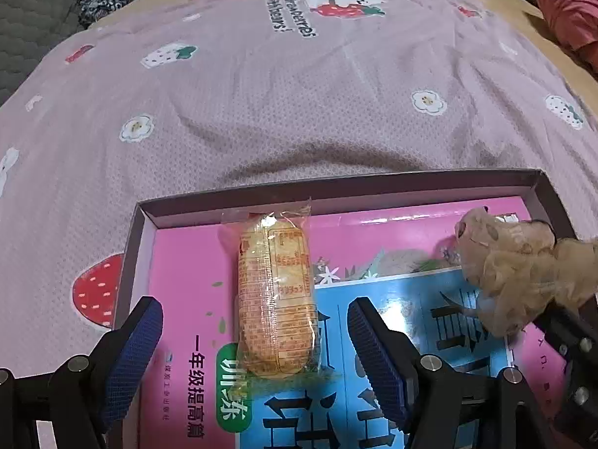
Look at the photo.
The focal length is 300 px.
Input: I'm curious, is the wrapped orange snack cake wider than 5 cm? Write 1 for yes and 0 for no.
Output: 0
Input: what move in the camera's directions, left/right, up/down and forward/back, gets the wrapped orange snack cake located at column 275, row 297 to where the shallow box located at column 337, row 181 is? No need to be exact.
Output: 4 cm right, 6 cm up and 3 cm forward
